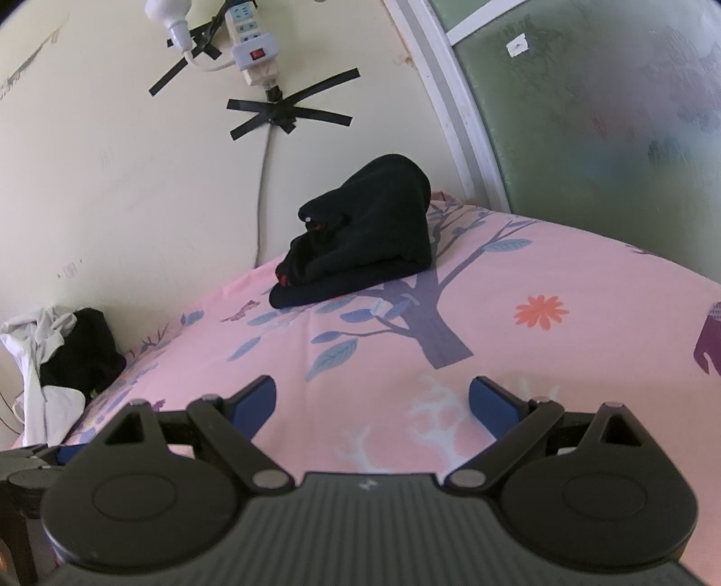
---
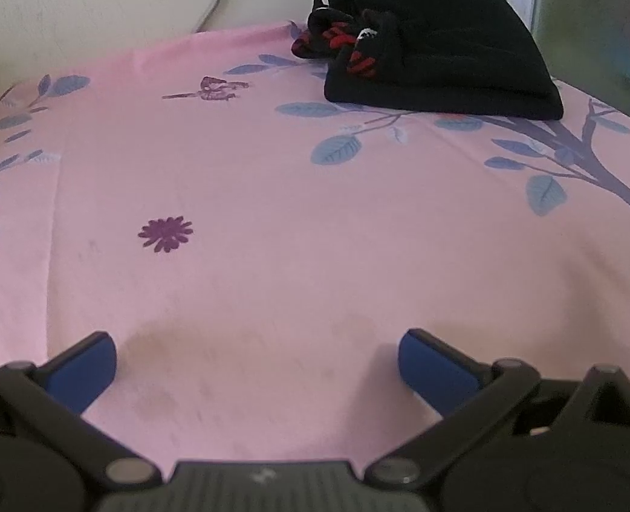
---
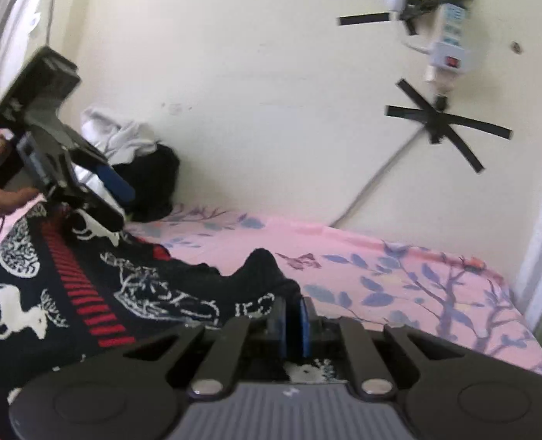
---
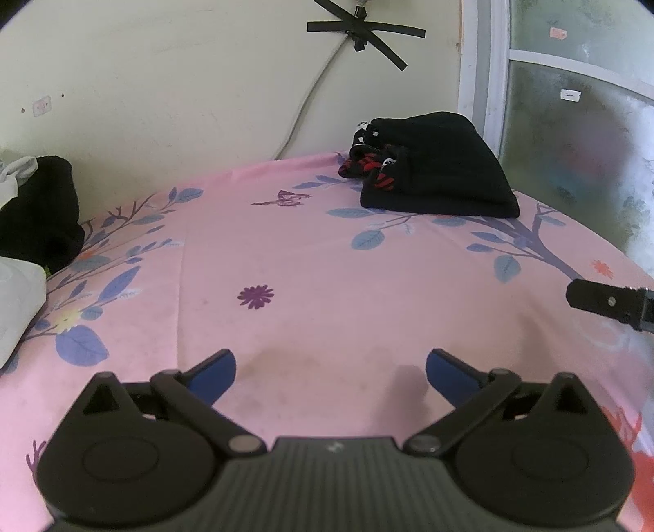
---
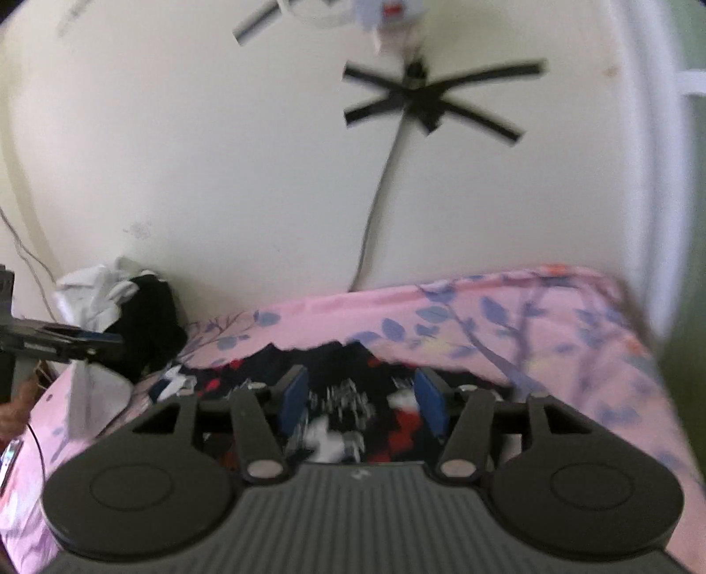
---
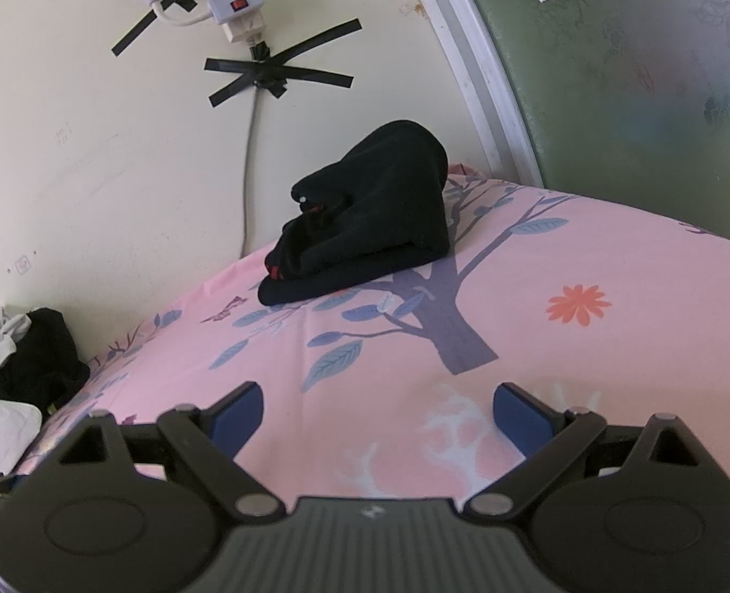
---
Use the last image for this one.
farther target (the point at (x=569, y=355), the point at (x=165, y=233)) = The point at (x=165, y=233).
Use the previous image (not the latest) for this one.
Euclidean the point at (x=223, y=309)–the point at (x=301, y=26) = 44.8 cm.
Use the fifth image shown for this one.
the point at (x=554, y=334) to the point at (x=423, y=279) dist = 18.0 cm.
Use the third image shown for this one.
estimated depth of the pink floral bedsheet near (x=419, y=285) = 38.0 cm.
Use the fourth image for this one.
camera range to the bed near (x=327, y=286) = 22.1 cm.
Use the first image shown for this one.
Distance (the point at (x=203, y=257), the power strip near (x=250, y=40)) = 37.1 cm.
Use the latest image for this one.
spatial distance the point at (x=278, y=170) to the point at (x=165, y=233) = 19.3 cm.
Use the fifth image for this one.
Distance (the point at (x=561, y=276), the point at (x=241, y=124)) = 43.1 cm.
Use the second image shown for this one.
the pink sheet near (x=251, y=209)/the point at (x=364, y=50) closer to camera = The pink sheet near (x=251, y=209).
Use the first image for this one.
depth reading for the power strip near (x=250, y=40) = 37.1 cm.
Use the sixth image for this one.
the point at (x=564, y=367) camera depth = 15.3 cm.
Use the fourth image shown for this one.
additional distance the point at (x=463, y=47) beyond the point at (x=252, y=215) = 12.3 cm.
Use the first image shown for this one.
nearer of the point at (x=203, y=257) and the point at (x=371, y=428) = The point at (x=371, y=428).
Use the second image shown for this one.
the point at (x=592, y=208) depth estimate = 23.2 cm.
